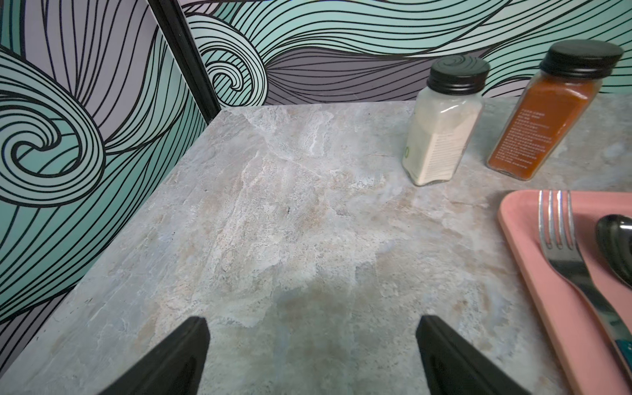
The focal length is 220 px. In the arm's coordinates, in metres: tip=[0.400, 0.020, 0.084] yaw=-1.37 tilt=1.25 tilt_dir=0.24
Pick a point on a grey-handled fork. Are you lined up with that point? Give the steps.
Grey-handled fork: pixel (560, 249)
Where the gripper would land if lowered straight down: (326, 363)
Gap right in the image ≈ 0.187 m
Gap up in the image ≈ 0.063 m
Image right, in the arm's axes = (cos(yaw), sin(yaw)) = (cos(-1.37), sin(-1.37)) = (0.199, -0.980)
Image up, in the arm's axes = (-sin(yaw), cos(yaw)) = (0.980, 0.199)
Move = gap right × image right + gap up × image up = 0.187 × (0.199, -0.980) + 0.063 × (0.980, 0.199) = (0.099, -0.171) m
Target = tip + move = (0.400, 0.020) + (0.099, -0.171) = (0.499, -0.151) m
Distance to move = √(0.099² + (-0.171)²) = 0.198 m
Lined up (within 0.02 m)? 0.198 ≥ 0.02, so no
